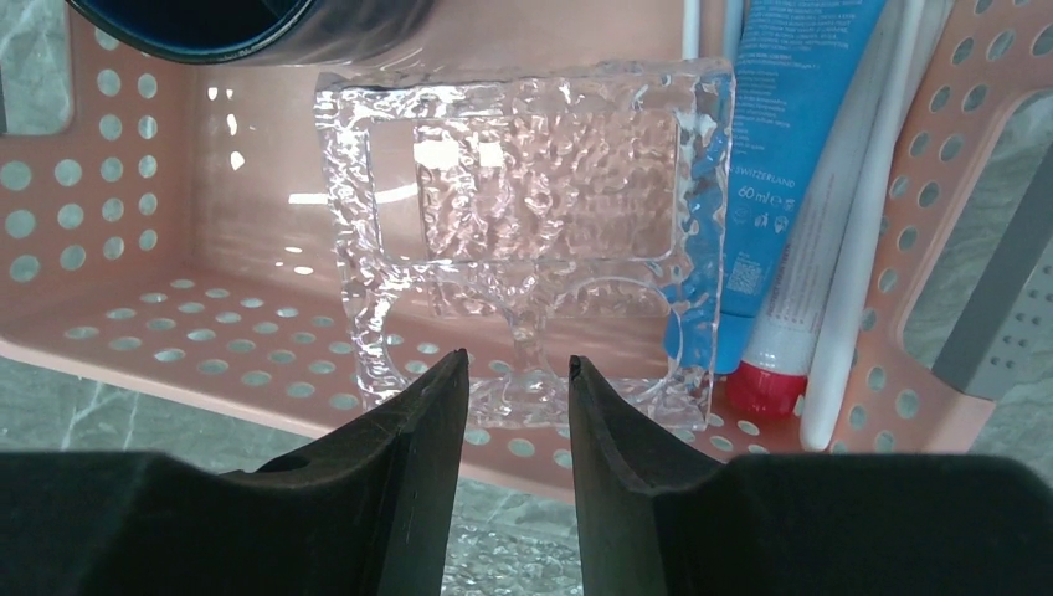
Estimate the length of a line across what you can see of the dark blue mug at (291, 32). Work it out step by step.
True size ~ 9.2 cm
Edges: (107, 32), (411, 32)
Apparent size = 411 - 107 = 304 px
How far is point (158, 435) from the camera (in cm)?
27.4
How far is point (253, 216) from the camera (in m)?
0.23
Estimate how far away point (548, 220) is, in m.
0.14
